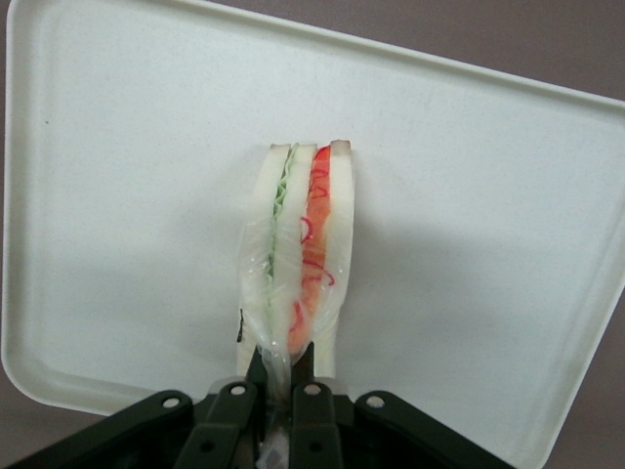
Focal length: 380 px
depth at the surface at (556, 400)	10in
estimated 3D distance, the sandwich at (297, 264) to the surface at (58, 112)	7in
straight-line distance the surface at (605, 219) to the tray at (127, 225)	12in
